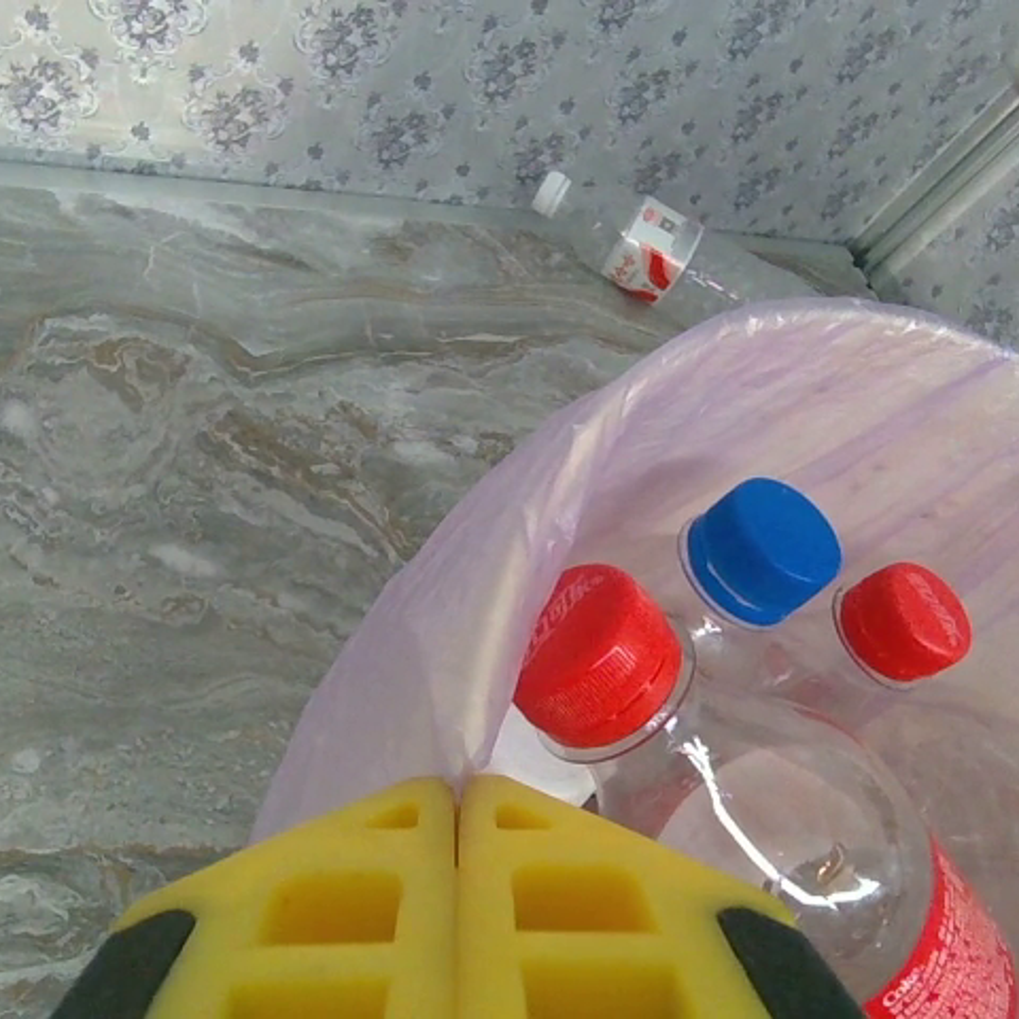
The blue cap at column 761, row 553 appears at a camera distance of 18.0 centimetres.
The span of the blue cap at column 761, row 553 from edge to edge is 3.2 centimetres.
The depth of the red-capped bottle at column 748, row 784 is 15.7 centimetres.
